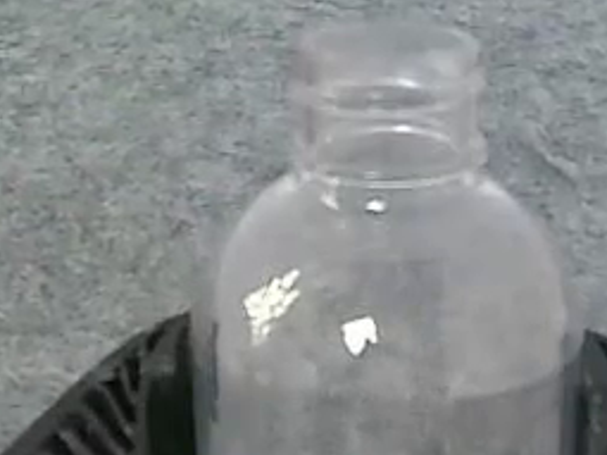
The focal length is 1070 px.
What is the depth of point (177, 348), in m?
0.123
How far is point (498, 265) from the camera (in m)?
0.120
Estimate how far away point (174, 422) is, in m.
0.118
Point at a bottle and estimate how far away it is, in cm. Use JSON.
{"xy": [386, 337], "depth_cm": 11.4}
